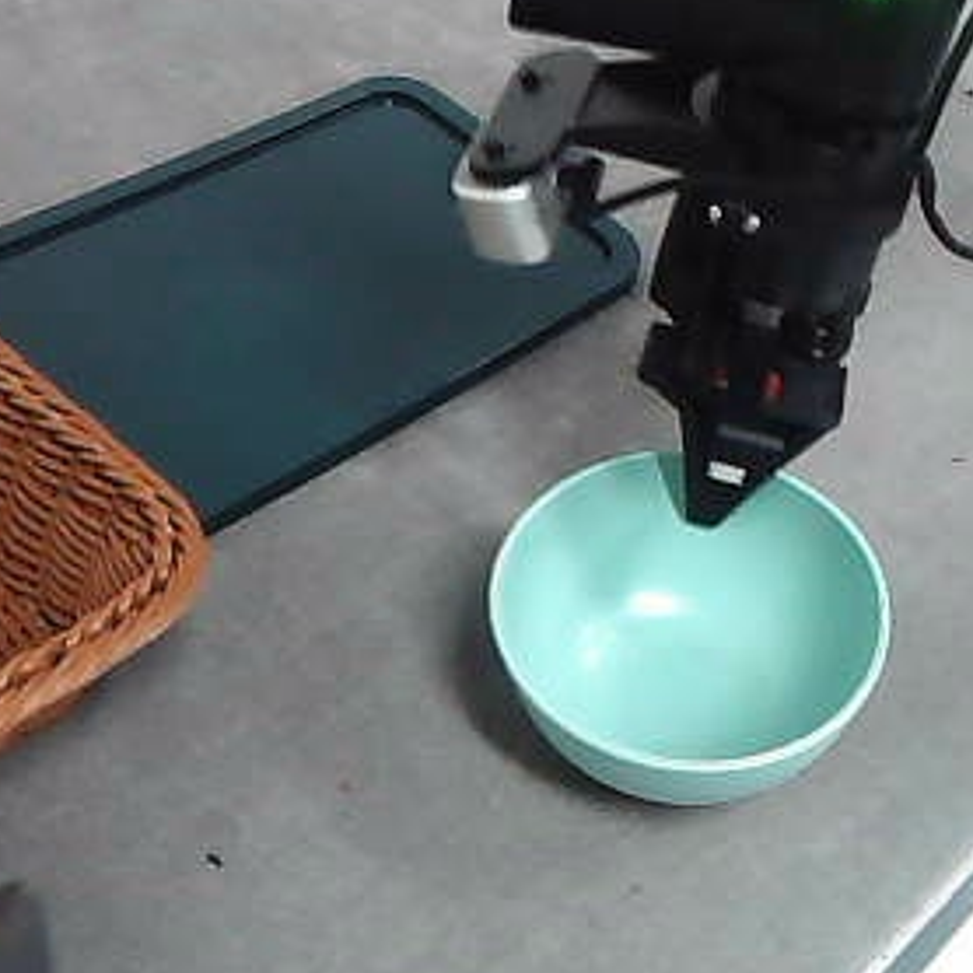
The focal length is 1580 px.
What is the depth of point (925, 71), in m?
0.389
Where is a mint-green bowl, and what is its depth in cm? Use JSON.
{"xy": [691, 659], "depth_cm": 52.8}
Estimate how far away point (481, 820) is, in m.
0.480
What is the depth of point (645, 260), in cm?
67.1
